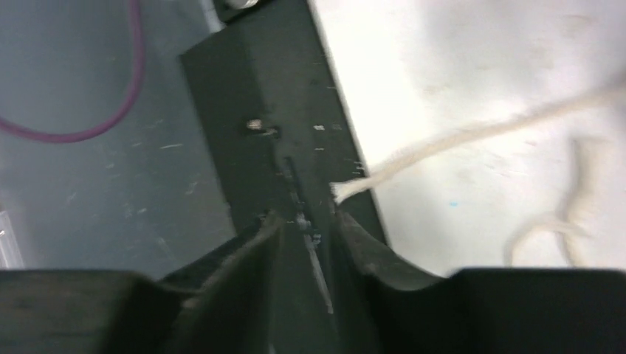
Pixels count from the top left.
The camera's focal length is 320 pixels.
Input: Which has the larger distance to the camera, the spot at pixel x=386, y=36 or the spot at pixel x=547, y=64?
Output: The spot at pixel x=386, y=36.
Input: how far away is the spot at pixel x=386, y=36 from the spot at pixel x=547, y=64
Output: 0.102 m.
Input: the depth at the spot at pixel x=353, y=94?
Output: 0.241 m.
Input: 0.5 m — is the spot at pixel x=286, y=103 closer than that to the camera?
Output: Yes.
Input: Which is nearest the camera out of the spot at pixel x=209, y=203 and the spot at pixel x=45, y=222?
Output: The spot at pixel x=209, y=203.
Input: Checking: how far is the spot at pixel x=37, y=35 from my camera right now?
Output: 0.364 m.
Input: distance from the spot at pixel x=45, y=222 to the spot at pixel x=209, y=203?
Output: 0.261 m.
Input: how far apart the spot at pixel x=37, y=35 and the spot at pixel x=353, y=94
Output: 0.381 m.
